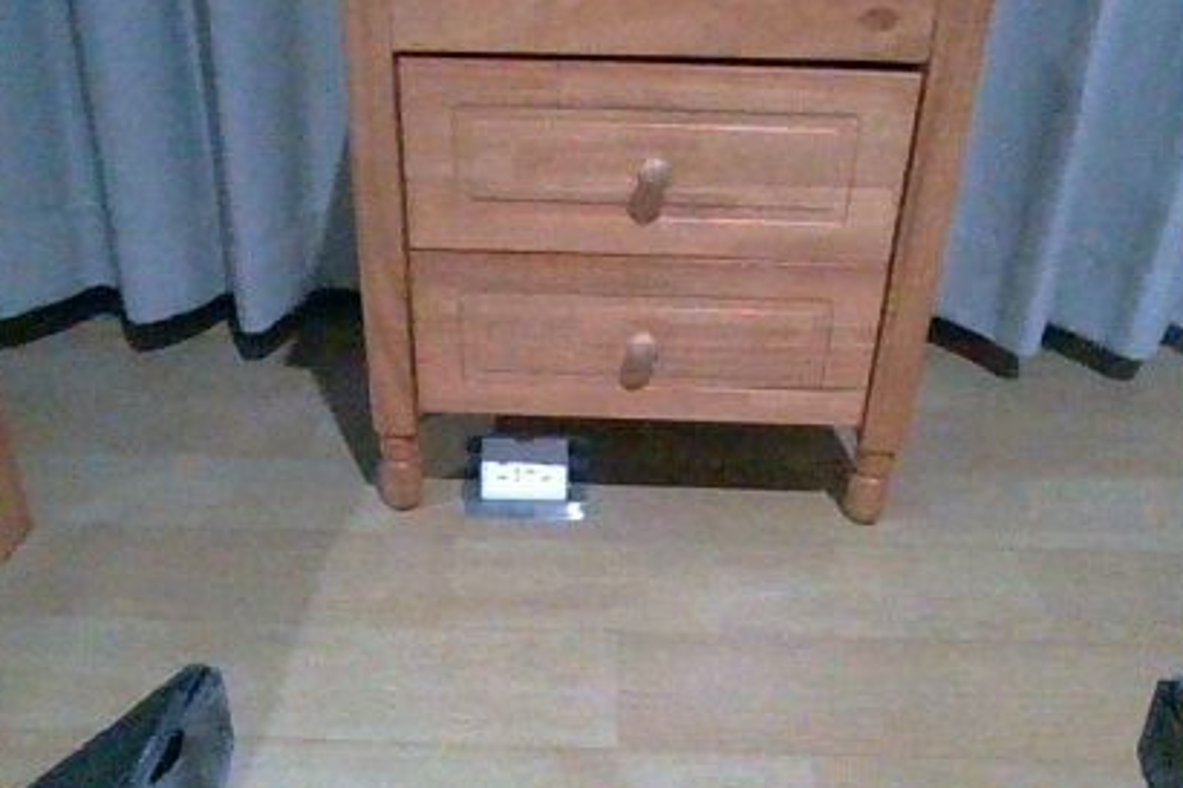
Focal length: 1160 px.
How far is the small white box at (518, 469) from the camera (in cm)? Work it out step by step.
Physical size ≈ 7.8 cm
Opposite edges: (480, 469), (566, 469)
Apparent size = 566 - 480 = 86 px
Distance = focal length · physical size / apparent size = 1160 · 7.8 / 86 = 105.2 cm
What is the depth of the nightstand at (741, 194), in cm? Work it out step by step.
Physical size ≈ 44.2 cm
Opposite edges: (356, 182), (951, 201)
Apparent size = √((951 - 356)² + (201 - 182)²) = 595 px
Distance = focal length · physical size / apparent size = 1160 · 44.2 / 595 = 86.2 cm
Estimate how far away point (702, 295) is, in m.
0.912
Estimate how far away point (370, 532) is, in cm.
100.4
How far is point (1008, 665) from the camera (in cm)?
87.9
